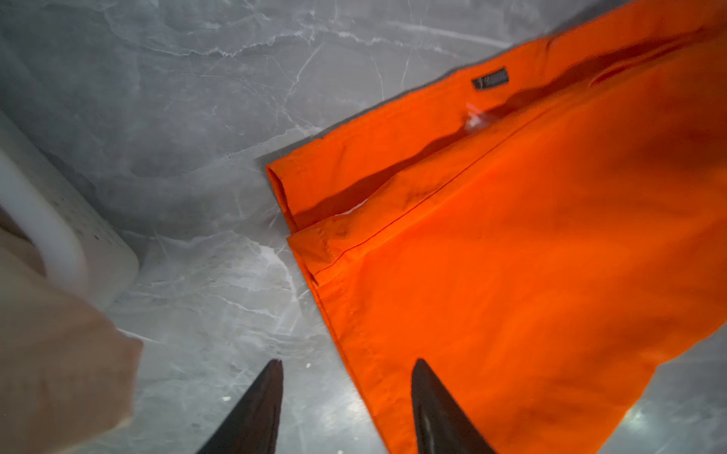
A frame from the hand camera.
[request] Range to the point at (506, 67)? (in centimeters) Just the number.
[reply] 24.3
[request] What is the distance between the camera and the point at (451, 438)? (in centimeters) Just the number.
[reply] 6.1
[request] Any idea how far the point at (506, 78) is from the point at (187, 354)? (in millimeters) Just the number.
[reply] 367
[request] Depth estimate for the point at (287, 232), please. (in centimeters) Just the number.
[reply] 22.0
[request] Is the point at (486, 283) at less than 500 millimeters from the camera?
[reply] Yes.
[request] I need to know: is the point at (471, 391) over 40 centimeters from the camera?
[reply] No.
